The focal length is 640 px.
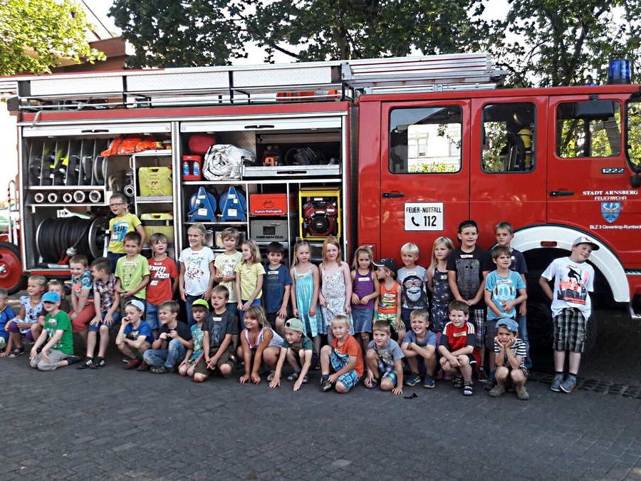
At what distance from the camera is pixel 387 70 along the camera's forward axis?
6.71m

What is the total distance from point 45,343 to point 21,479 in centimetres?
321

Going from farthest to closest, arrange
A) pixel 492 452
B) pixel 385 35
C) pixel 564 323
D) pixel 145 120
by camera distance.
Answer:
pixel 385 35 > pixel 145 120 > pixel 564 323 > pixel 492 452

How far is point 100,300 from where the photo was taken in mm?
7044

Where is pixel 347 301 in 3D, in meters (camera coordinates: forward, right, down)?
(6.41, 0.27, 0.61)

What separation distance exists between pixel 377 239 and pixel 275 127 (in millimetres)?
1656

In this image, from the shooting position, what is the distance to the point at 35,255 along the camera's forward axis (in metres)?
8.03

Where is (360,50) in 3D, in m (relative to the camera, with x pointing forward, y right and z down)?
(14.14, 0.89, -4.20)

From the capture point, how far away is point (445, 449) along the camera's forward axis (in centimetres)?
447

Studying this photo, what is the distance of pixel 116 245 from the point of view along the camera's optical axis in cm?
738

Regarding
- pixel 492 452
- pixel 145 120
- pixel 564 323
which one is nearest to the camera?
pixel 492 452

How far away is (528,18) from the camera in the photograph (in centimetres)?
1338

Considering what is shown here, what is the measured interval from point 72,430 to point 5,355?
2.82 meters

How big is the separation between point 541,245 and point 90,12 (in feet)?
67.3

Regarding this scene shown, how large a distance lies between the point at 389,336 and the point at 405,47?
8910 millimetres

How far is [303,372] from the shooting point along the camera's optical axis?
6034 mm

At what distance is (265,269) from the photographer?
22.4 feet

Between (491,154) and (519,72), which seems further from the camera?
(519,72)

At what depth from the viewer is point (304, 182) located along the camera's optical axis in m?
7.04

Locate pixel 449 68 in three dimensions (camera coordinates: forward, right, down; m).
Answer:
(6.58, 1.33, -1.77)

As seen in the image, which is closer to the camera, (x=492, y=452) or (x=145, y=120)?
(x=492, y=452)

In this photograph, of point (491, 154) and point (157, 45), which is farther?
point (157, 45)

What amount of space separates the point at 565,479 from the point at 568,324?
2201 millimetres
